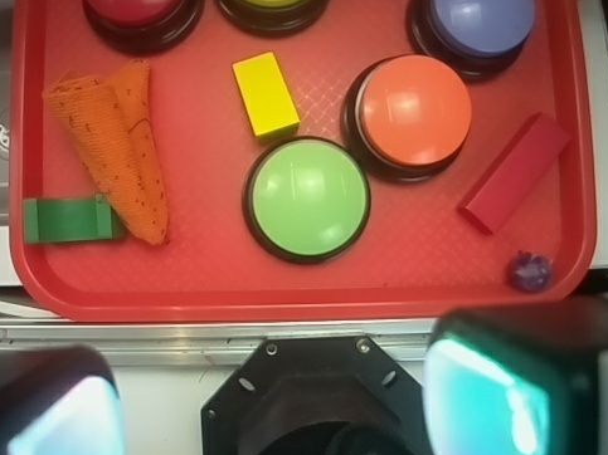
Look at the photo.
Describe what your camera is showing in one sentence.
A red tray holds several round coloured buttons, a few coloured blocks, a folded orange cloth and a small dark purple ball-like item, with dark gripper parts along the bottom of the view.

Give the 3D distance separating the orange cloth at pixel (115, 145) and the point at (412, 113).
7.2 inches

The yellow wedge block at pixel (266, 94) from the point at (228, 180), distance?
2.5 inches

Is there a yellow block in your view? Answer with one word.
Yes

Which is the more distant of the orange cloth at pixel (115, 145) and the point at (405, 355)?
The point at (405, 355)

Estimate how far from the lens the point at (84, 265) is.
11.0 inches

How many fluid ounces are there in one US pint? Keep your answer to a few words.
16 fluid ounces

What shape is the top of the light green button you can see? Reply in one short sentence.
The top of the light green button is round.

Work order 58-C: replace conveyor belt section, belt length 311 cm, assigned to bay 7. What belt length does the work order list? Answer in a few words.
311 cm

